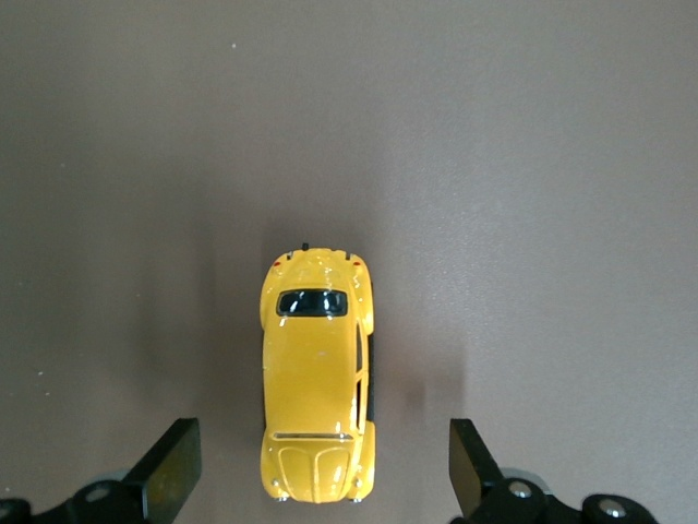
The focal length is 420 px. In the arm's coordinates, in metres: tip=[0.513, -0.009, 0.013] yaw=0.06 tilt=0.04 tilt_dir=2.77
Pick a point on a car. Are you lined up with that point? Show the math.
Car: at (316, 377)
Where the gripper would land: (325, 426)
Error right in the image ≈ -0.002 m
Error up in the image ≈ 0.024 m
Image right, in the arm's axes = (cos(yaw), sin(yaw)) = (cos(0.06), sin(0.06)) = (0.998, 0.060)
Image up, in the arm's axes = (-sin(yaw), cos(yaw)) = (-0.060, 0.998)
Move = error right × image right + error up × image up = -0.002 × (0.998, 0.060) + 0.024 × (-0.060, 0.998) = (-0.003, 0.024) m
New position = tip + move = (0.513, -0.009) + (-0.003, 0.024) = (0.510, 0.015) m
Length of the move = √((-0.003)² + 0.024²) = 0.024 m
Lined up (within 0.02 m)? 0.024 ≥ 0.02, so no
